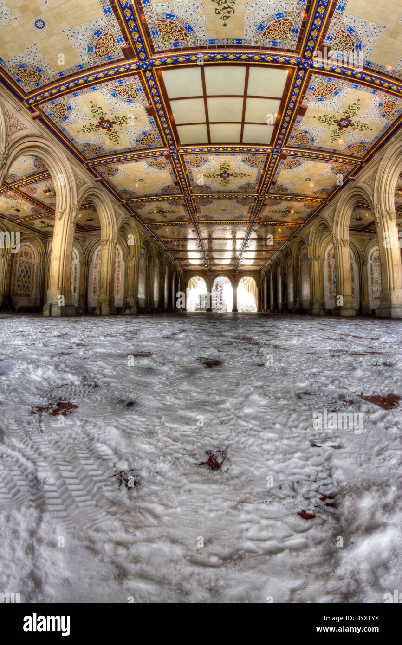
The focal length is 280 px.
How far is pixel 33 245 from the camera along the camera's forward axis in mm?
17000

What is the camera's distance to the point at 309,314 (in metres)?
15.4

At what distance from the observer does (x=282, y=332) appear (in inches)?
165

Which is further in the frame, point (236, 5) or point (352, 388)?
point (236, 5)

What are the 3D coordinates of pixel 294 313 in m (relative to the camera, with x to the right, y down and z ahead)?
(6.04, -0.58, 18.28)

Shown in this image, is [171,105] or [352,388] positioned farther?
[171,105]

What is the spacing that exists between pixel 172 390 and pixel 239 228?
15.9 metres

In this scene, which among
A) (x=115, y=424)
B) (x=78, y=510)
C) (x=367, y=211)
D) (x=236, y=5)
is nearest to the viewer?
(x=78, y=510)

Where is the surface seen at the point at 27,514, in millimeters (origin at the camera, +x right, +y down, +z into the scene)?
(-378, 418, 616)

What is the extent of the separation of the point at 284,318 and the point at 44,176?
1045 cm

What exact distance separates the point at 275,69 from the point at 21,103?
20.8 feet

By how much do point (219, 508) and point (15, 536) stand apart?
0.42m

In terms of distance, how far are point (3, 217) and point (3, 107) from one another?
30.9 feet

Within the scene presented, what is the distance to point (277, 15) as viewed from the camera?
5477mm

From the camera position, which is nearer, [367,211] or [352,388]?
[352,388]

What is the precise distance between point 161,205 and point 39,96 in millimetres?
6459

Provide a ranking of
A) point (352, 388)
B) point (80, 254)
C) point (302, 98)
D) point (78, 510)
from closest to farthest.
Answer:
point (78, 510)
point (352, 388)
point (302, 98)
point (80, 254)

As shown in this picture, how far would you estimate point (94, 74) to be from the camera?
647 centimetres

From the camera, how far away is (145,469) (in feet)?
2.60

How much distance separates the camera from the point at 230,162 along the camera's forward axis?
9930 millimetres

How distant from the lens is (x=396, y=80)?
6609 mm

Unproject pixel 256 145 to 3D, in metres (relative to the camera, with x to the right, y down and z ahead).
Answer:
(1.76, -5.67, 9.05)

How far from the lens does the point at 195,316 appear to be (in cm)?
1210
